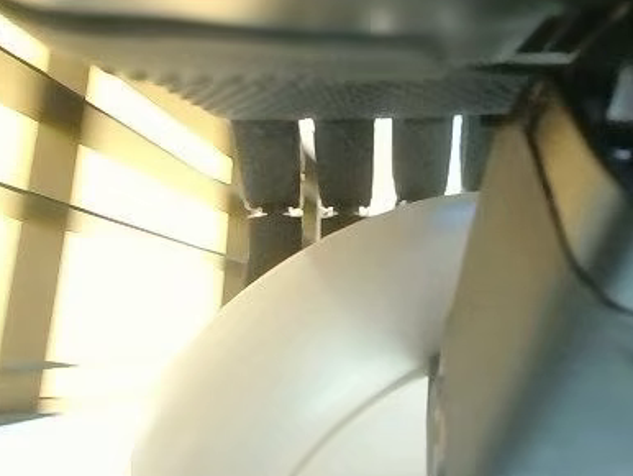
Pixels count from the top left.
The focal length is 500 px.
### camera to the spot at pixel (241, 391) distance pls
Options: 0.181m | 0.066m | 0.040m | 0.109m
0.109m

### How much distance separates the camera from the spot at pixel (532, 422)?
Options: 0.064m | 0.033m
0.064m

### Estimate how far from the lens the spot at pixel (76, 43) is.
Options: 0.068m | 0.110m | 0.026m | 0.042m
0.068m

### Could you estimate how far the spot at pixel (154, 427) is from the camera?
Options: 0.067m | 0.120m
0.120m

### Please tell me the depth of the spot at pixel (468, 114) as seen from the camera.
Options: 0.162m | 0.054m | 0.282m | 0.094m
0.094m

